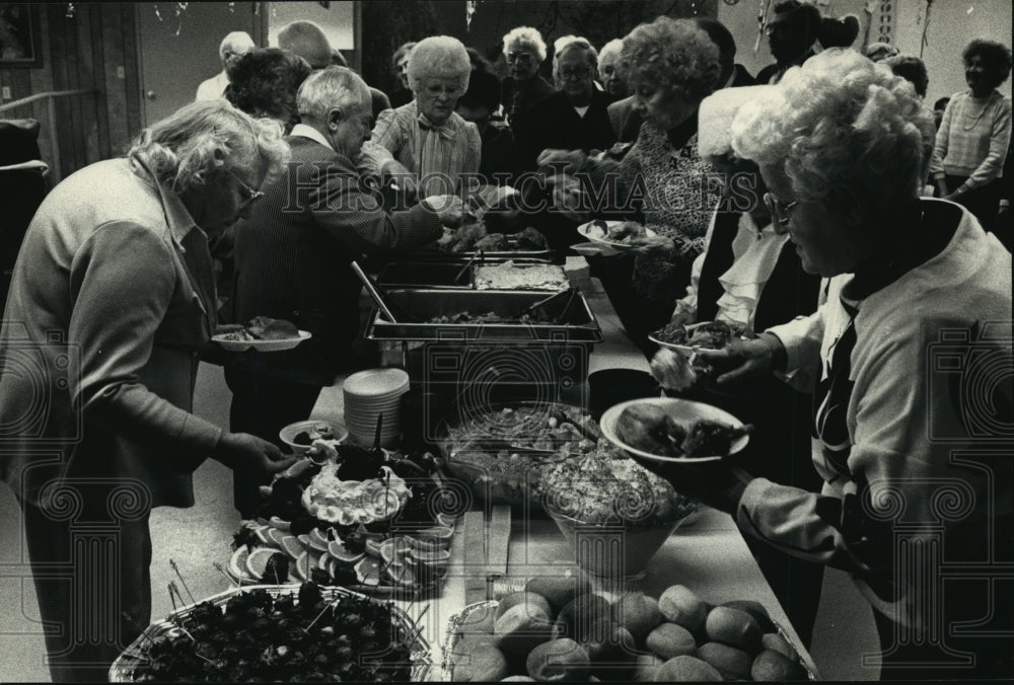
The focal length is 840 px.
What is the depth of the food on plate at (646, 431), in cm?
120.1
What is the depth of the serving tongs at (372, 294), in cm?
190.7
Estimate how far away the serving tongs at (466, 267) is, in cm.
263.5
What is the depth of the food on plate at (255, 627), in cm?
100.9
